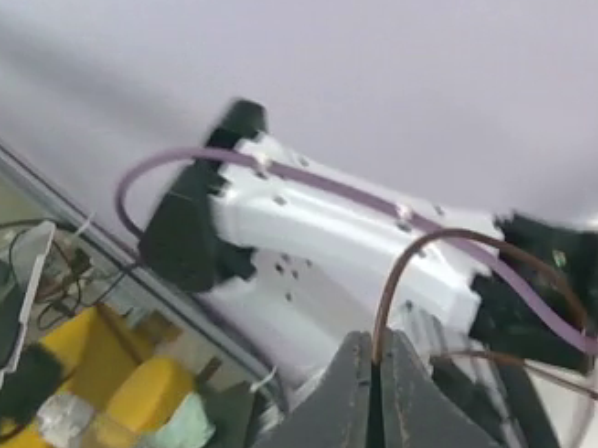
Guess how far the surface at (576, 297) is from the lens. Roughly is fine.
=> 38 cm.
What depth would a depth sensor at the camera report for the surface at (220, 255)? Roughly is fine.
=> 49 cm.
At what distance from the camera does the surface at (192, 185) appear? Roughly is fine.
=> 45 cm.
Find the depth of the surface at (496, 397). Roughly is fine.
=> 72 cm.
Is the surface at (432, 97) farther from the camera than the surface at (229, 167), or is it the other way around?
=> The surface at (432, 97).
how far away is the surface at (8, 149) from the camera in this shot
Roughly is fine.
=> 86 cm.
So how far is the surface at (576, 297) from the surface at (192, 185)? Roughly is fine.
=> 24 cm.
